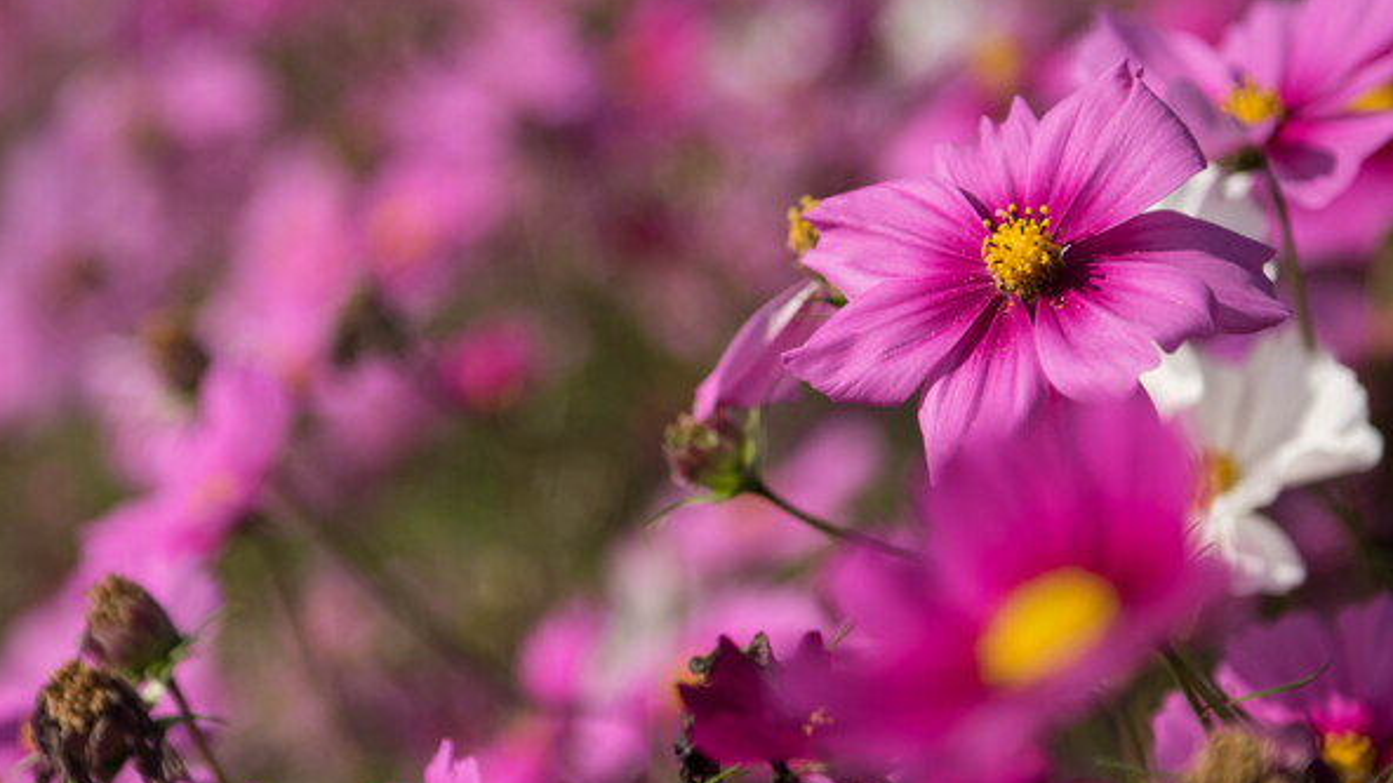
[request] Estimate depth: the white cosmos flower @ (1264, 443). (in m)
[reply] 0.426 meters from the camera.
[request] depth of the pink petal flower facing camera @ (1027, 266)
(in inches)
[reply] Maybe 14.3 inches.
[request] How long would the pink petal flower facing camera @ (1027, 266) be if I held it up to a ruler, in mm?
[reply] That's around 74 millimeters.
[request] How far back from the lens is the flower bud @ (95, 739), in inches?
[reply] Roughly 14.8 inches from the viewpoint.
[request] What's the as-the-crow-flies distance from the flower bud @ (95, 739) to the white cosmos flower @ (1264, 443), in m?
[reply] I'd say 0.211 meters.
